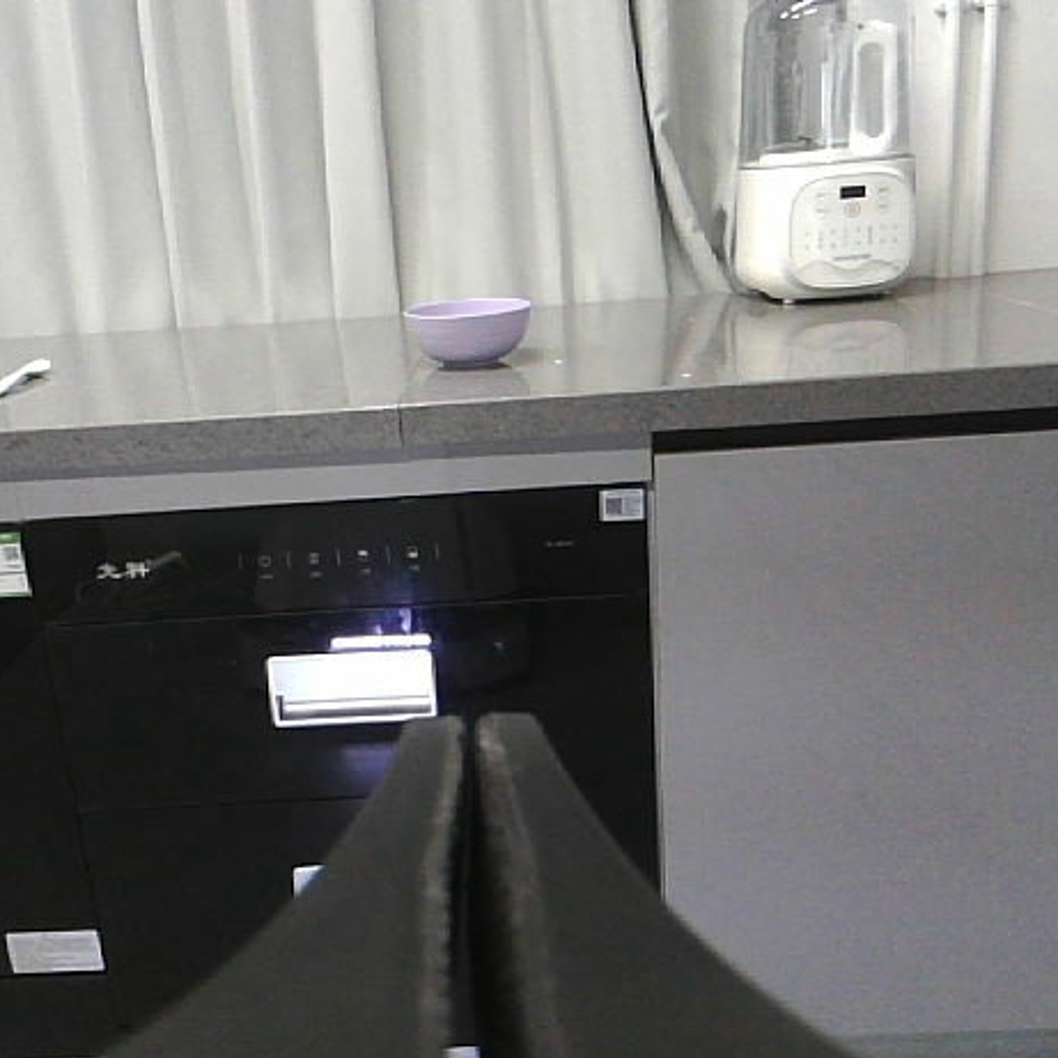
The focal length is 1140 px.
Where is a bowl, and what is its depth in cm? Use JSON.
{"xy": [462, 331], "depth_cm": 113.5}
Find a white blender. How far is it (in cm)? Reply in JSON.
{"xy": [825, 182], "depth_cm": 136.0}
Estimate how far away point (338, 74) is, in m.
1.544
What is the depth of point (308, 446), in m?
1.034
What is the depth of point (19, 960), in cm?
123.8
